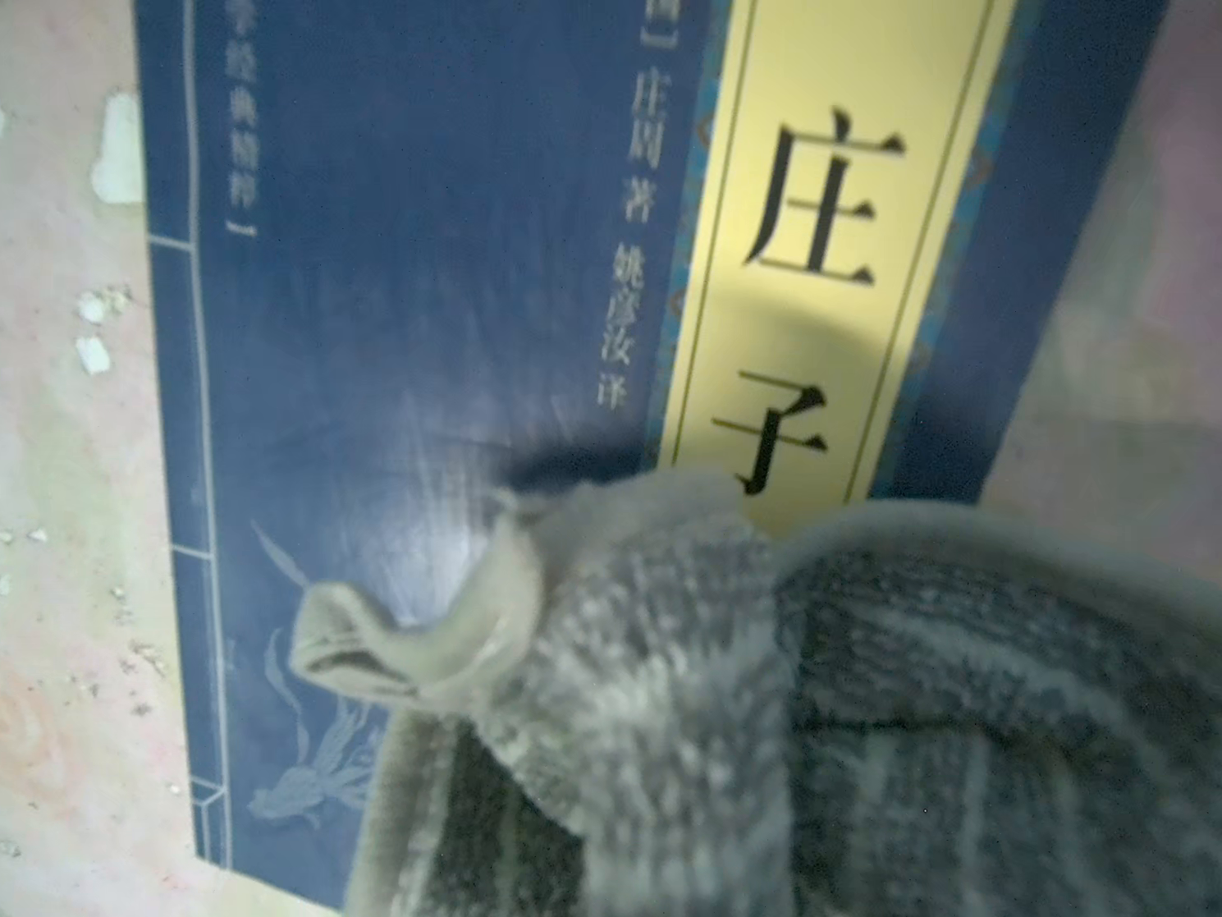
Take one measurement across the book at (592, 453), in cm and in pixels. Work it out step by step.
Real size ≈ 14.2 cm
Endpoints: (164, 453), (995, 453)
Size in pixels = 995 − 164 = 831 px
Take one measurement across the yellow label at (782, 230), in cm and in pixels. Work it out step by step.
Real size ≈ 3.1 cm
Endpoints: (700, 206), (931, 276)
Size in pixels = √((931 − 700)² + (276 − 206)²) = 241 px
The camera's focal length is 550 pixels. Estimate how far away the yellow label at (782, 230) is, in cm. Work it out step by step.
Distance from the camera = focal length × real size ÷ size in pixels = 550 × 3.1 ÷ 241 = 7.1 cm
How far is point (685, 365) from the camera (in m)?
0.08
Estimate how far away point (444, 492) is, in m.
0.09
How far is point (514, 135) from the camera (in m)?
0.08
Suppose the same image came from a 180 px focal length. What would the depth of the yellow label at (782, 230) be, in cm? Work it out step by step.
Distance from the camera = focal length × real size ÷ size in pixels = 180 × 3.1 ÷ 241 = 2.3 cm
